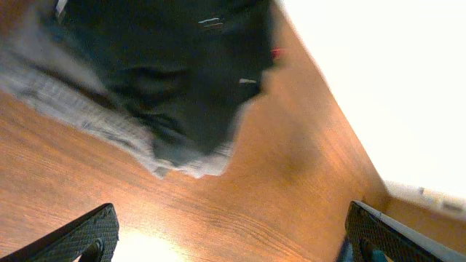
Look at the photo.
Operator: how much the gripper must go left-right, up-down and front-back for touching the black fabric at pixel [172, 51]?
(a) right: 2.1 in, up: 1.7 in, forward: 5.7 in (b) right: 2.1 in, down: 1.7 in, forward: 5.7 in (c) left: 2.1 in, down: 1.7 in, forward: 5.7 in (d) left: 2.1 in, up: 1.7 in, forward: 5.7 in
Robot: (d)
